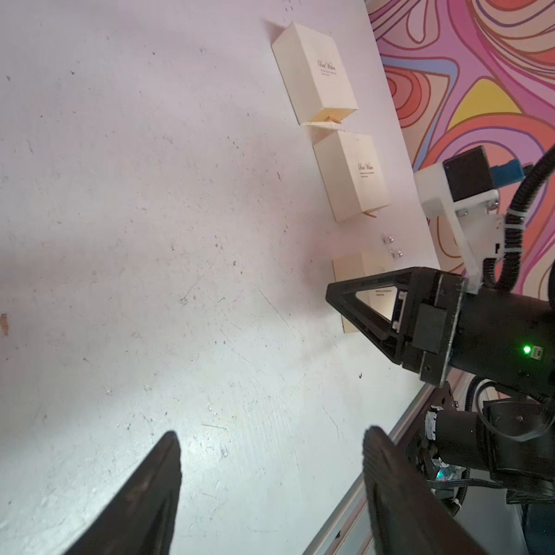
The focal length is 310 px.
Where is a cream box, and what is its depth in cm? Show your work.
Position in the image: (350, 175)
Edges: (339, 130), (364, 213)
Size in the image = sqrt((364 - 339)^2 + (213 - 130)^2) = 87 px
Real size: about 9.2 cm
Distance = focal length * real size / size in the image = 310 * 9.2 / 87 = 32.8 cm
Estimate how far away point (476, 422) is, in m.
0.378
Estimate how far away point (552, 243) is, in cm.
53.3
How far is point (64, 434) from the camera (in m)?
0.154
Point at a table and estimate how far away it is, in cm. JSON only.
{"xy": [63, 191], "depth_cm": 17.5}
